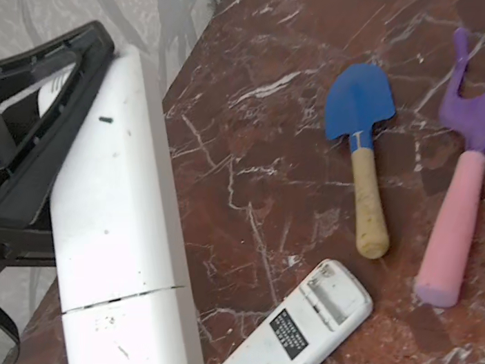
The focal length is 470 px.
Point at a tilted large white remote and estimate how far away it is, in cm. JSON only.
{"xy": [122, 243], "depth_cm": 17.5}
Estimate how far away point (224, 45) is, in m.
0.660
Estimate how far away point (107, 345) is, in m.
0.175
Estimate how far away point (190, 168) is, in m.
0.570
